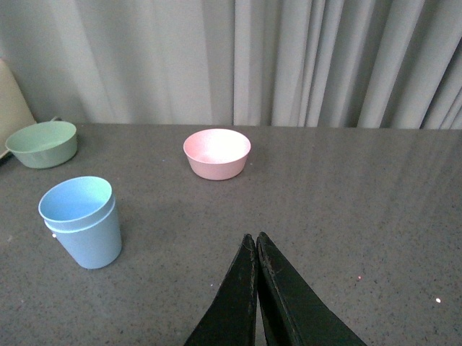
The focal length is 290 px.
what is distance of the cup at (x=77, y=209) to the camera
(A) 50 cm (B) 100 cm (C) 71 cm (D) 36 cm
D
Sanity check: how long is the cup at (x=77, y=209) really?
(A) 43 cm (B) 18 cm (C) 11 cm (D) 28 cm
C
